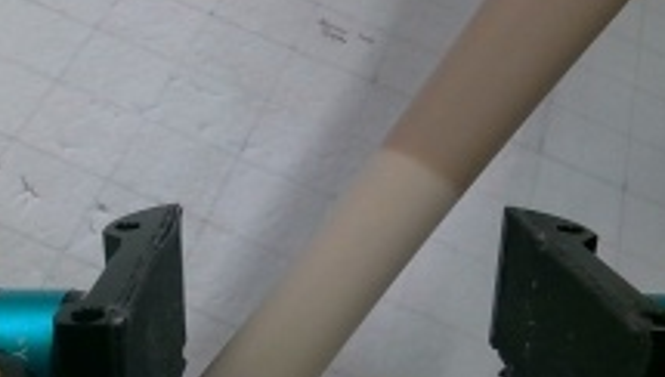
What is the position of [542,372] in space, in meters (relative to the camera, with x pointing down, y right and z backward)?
(0.024, 0.027, -0.087)

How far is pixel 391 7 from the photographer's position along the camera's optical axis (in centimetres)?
20.0

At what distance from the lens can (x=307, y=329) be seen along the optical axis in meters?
0.087

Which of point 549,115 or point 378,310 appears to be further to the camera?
point 549,115

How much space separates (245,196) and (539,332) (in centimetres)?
8.3

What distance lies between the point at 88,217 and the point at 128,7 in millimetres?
64

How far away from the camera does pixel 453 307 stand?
15.3cm

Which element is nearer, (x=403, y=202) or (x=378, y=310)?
(x=403, y=202)

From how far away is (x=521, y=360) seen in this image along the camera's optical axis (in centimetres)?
9.2

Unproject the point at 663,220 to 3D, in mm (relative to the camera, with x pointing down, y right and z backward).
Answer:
(9, 86, -183)

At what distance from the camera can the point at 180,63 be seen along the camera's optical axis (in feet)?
0.558

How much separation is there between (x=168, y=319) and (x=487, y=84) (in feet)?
0.168

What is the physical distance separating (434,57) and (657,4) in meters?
0.091

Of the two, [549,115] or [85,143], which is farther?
[549,115]

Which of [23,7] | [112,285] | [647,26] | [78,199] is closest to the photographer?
[112,285]

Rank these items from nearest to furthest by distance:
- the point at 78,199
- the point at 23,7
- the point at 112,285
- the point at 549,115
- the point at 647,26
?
the point at 112,285, the point at 78,199, the point at 23,7, the point at 549,115, the point at 647,26

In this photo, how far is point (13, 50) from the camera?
0.159 metres

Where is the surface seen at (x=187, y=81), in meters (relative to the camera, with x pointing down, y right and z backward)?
(-0.027, -0.037, -0.167)

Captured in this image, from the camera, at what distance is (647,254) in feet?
0.576

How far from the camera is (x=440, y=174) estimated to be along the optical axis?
89 millimetres

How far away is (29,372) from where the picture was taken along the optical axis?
0.217ft

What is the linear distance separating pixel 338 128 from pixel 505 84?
3.41 inches

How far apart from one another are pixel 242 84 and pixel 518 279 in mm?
98
